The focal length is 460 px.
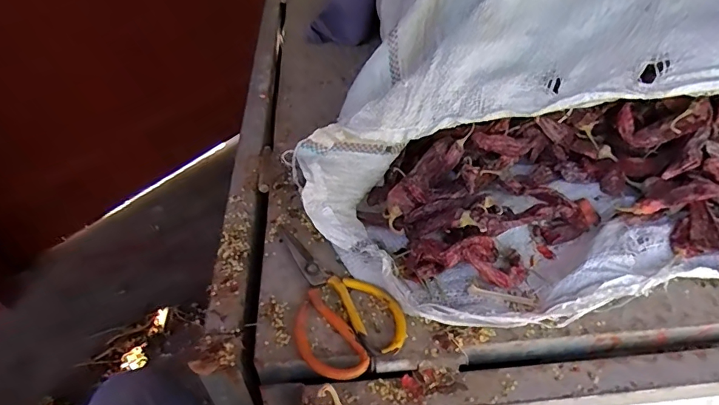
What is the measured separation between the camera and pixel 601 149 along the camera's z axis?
1.864 ft

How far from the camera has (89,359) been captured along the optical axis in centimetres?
110.3

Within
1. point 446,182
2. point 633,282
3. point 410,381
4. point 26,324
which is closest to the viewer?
point 410,381

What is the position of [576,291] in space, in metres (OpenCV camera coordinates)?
(0.221, 0.091, 0.455)

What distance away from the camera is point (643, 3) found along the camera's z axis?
1.554 ft

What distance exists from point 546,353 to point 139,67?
1.354 meters

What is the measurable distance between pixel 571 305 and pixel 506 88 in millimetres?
235

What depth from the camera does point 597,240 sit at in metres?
0.499

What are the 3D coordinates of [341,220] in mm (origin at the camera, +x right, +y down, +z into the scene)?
(-18, 19, 500)

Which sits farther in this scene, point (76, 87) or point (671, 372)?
point (76, 87)

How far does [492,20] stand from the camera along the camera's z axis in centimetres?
50.9

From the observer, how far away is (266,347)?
1.422ft

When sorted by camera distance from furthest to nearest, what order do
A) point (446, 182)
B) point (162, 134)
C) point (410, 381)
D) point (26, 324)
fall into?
point (162, 134) → point (26, 324) → point (446, 182) → point (410, 381)

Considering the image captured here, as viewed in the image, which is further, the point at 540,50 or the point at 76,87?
the point at 76,87

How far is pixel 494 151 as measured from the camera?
22.57 inches

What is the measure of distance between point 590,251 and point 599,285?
0.046m

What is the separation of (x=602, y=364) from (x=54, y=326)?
122.9 centimetres

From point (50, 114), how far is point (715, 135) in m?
1.581

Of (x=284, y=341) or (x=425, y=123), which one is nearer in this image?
(x=284, y=341)

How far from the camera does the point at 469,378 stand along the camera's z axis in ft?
1.366

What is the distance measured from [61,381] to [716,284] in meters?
1.253

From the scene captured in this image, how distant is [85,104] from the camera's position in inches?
53.97

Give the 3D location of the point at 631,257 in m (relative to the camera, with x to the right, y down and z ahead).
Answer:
(0.293, 0.059, 0.482)
